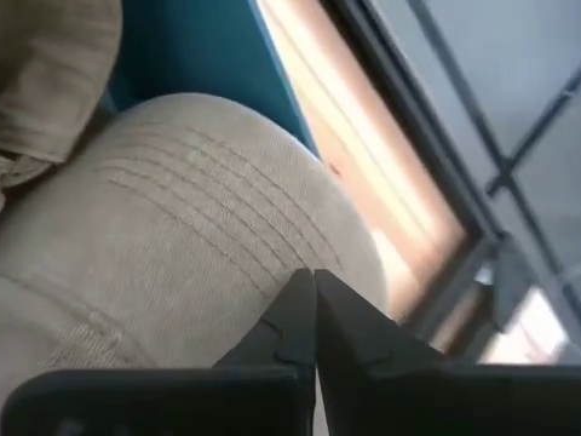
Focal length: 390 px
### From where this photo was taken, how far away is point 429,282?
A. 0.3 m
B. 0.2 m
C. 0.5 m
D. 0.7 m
A.

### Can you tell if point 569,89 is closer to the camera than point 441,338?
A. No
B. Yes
A.

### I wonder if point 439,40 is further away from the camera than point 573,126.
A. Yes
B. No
B.

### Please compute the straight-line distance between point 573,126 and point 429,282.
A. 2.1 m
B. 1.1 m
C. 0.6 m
A.

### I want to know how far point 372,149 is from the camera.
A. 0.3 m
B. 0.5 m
A.

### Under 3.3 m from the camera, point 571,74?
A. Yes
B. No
A.

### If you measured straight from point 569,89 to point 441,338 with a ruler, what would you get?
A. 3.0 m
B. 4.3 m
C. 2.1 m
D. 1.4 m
C.

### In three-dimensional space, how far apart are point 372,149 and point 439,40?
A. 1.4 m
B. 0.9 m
A.

